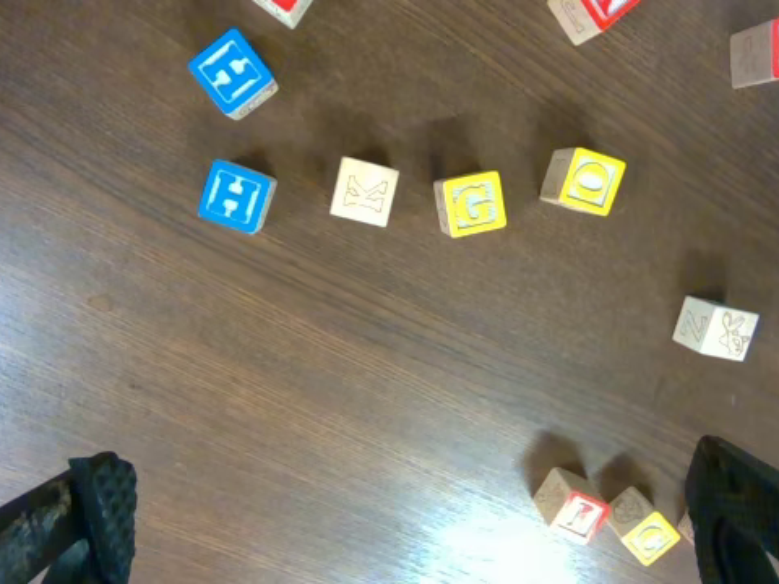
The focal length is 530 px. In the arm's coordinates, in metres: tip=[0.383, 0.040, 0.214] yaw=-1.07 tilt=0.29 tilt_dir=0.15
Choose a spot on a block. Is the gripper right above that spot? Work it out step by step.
Block: pixel (229, 72)
Spot straight below the gripper: (356, 281)
Offset right in the picture ≈ -0.061 m
Offset up in the picture ≈ 0.109 m
Picture right, in the arm's axes = (cos(yaw), sin(yaw)) = (cos(-1.07), sin(-1.07)) = (0.480, -0.877)
Picture up, in the arm's axes = (-sin(yaw), cos(yaw)) = (0.877, 0.480)
Move = offset right × picture right + offset up × picture up = -0.061 × (0.480, -0.877) + 0.109 × (0.877, 0.480) = (0.066, 0.106) m
Goal = tip + move = (0.383, 0.040) + (0.066, 0.106) = (0.449, 0.146) m
Length of the move = √(0.066² + 0.106²) = 0.125 m
Lined up (within 0.02 m)? 0.125 ≥ 0.02, so no
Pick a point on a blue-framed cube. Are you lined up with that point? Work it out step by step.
Blue-framed cube: pixel (241, 188)
Spot straight below the gripper: (356, 281)
Offset right in the picture ≈ -0.058 m
Offset up in the picture ≈ 0.054 m
Picture right, in the arm's axes = (cos(yaw), sin(yaw)) = (cos(-1.07), sin(-1.07)) = (0.480, -0.877)
Picture up, in the arm's axes = (-sin(yaw), cos(yaw)) = (0.877, 0.480)
Move = offset right × picture right + offset up × picture up = -0.058 × (0.480, -0.877) + 0.054 × (0.877, 0.480) = (0.020, 0.077) m
Goal = tip + move = (0.383, 0.040) + (0.020, 0.077) = (0.403, 0.117) m
Length of the move = √(0.020² + 0.077²) = 0.080 m
Lined up (within 0.02 m)? 0.080 ≥ 0.02, so no
